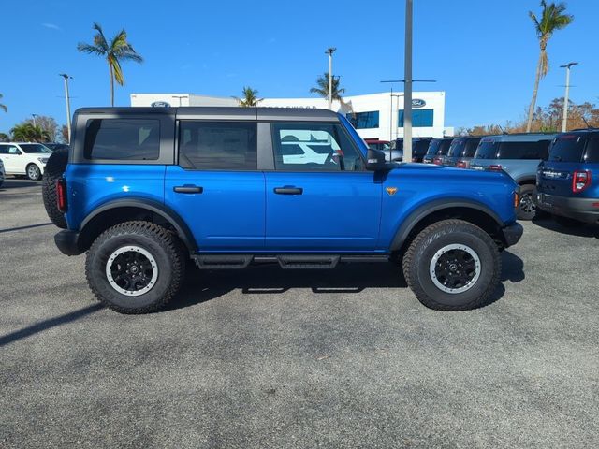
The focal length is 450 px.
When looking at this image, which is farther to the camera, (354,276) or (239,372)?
(354,276)

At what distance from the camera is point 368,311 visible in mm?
4496

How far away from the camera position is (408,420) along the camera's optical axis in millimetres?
2695

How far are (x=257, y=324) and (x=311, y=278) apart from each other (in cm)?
156

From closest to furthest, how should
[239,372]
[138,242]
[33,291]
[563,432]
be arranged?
[563,432] → [239,372] → [138,242] → [33,291]

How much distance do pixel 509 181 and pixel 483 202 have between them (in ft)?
1.27

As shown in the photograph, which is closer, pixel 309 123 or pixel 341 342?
pixel 341 342

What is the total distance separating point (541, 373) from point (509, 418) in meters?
0.72

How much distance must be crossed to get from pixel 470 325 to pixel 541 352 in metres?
0.66

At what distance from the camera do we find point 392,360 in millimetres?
3451

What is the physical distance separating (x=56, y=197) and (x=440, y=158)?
13.1 m

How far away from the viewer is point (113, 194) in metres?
4.32

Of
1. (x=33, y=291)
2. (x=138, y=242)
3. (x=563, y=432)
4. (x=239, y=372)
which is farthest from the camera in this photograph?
(x=33, y=291)

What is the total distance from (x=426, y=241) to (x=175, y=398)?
9.02 feet

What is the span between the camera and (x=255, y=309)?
15.0 feet

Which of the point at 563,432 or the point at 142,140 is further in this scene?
the point at 142,140

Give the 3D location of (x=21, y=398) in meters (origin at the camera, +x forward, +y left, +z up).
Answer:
(2.96, 1.82, -1.14)

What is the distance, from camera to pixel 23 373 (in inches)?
129

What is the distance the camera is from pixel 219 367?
337 centimetres

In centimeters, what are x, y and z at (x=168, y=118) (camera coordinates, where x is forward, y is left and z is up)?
(444, 129, 105)

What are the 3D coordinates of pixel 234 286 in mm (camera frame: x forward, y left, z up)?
(5332, 769, -736)

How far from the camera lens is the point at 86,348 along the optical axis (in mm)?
3684

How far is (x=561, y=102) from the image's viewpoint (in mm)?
59969
